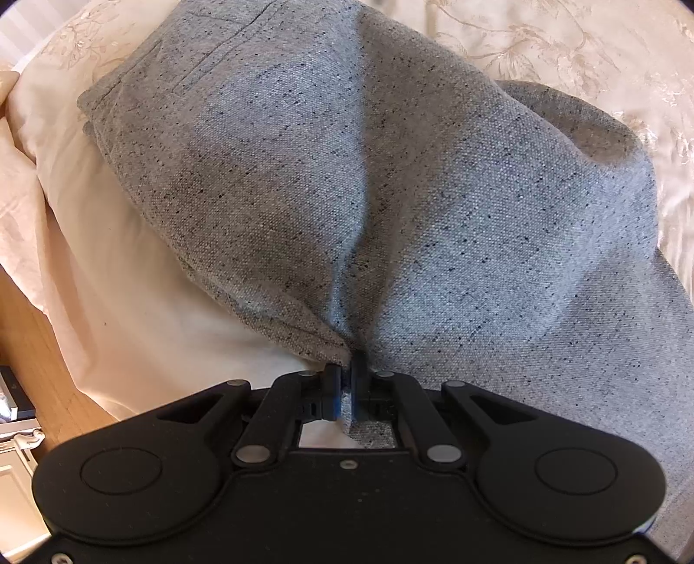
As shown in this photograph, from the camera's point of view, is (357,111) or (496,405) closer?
(496,405)

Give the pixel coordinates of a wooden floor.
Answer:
(31,339)

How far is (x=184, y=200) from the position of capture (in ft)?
0.49

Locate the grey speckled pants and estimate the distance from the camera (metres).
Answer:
(347, 182), 0.147 metres

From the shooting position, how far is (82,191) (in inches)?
6.42

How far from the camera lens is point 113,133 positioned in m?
0.15

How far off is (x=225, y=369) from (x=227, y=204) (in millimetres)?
84

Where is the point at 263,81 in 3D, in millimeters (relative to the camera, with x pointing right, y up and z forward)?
(-50, 115, 148)

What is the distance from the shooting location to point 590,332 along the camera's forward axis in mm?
133

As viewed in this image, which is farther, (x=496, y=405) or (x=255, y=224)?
(x=255, y=224)

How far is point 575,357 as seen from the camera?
0.13m

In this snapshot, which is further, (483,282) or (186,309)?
(186,309)

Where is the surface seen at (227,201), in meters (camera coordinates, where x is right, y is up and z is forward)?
(-0.062, 0.043, 0.147)

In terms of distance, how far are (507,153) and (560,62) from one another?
16.7cm

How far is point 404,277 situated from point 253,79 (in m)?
0.14

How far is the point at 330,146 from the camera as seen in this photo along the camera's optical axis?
14.8cm

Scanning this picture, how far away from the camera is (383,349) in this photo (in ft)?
0.45

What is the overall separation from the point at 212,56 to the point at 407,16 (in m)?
0.14

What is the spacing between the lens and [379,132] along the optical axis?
0.15 m
